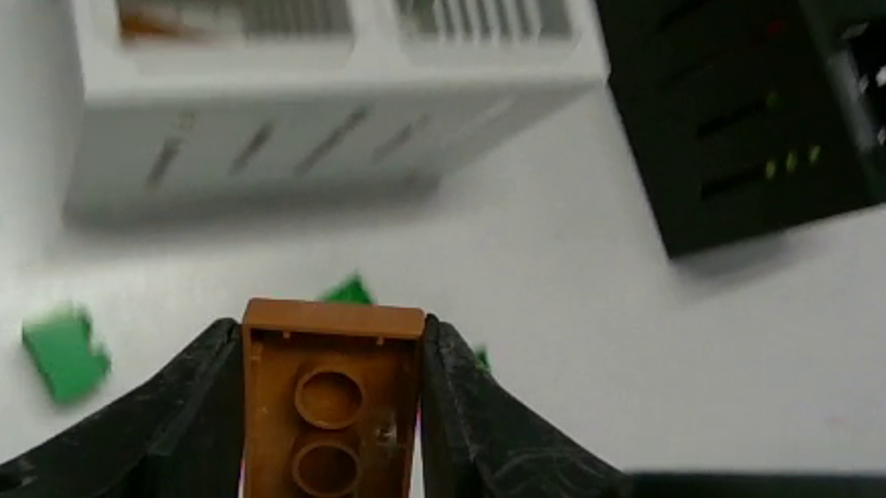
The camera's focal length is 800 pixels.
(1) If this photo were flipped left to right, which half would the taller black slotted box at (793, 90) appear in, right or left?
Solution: left
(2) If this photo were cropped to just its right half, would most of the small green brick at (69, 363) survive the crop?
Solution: no
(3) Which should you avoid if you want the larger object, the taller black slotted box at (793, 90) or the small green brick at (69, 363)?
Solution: the small green brick
